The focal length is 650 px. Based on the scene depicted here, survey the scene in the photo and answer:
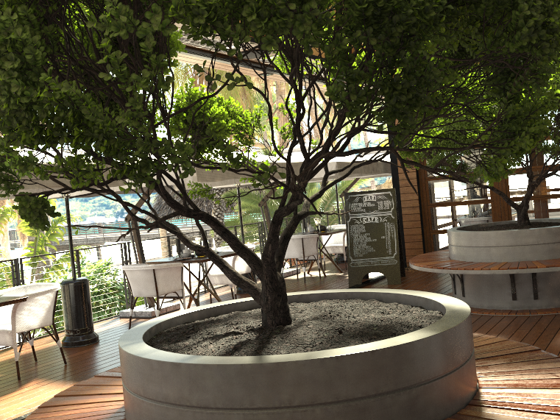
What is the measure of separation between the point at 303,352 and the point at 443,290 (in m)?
6.54

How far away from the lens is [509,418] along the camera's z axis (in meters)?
2.42

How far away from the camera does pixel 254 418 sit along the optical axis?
2.31 m

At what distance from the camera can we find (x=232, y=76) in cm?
171

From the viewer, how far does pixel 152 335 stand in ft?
10.5

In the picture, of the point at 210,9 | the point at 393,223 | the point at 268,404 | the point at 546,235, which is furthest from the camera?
the point at 393,223

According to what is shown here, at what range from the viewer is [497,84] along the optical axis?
299cm

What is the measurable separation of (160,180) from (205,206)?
2407 centimetres

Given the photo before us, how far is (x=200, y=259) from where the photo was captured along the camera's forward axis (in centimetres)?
801

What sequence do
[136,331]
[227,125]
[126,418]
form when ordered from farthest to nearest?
[227,125]
[136,331]
[126,418]

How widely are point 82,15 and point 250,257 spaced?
1.24 metres

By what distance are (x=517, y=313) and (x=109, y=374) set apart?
4.49 m

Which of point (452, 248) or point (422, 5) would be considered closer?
point (422, 5)

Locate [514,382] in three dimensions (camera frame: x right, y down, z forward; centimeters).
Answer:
(102, 75, 284)

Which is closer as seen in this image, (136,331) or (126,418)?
(126,418)

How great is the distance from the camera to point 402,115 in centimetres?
184

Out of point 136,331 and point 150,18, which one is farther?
point 136,331

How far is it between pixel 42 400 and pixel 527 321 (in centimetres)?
444

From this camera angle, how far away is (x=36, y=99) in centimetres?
182

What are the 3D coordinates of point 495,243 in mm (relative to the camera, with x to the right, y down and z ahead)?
(2270, 348, 6860)

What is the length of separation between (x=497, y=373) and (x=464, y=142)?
3.78 meters

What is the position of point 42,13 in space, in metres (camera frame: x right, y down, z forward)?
(-0.73, -0.60, 1.99)

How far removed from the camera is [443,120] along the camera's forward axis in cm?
375
